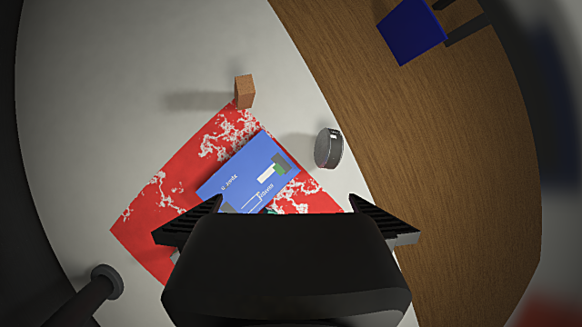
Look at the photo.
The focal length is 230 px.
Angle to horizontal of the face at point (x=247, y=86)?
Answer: 0 degrees
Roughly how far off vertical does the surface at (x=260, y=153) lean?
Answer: 90 degrees
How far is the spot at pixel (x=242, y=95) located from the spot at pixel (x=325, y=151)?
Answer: 18.9 centimetres
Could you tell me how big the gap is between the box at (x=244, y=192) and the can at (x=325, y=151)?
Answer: 3.6 centimetres
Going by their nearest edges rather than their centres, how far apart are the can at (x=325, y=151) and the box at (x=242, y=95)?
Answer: 15.3 centimetres
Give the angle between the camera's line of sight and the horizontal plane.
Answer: 76 degrees
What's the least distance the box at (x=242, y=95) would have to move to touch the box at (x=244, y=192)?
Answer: 5.6 centimetres
